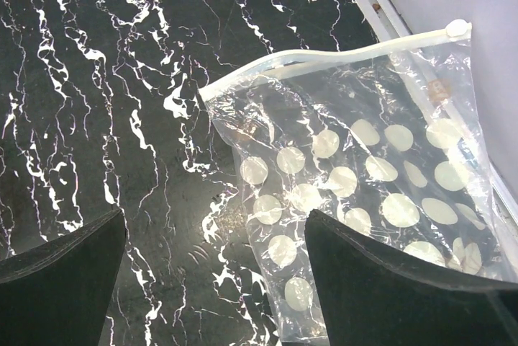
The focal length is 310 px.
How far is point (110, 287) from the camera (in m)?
0.128
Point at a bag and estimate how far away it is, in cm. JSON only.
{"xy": [348, 126], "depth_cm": 32.6}
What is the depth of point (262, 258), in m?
0.314
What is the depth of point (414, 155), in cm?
30.9
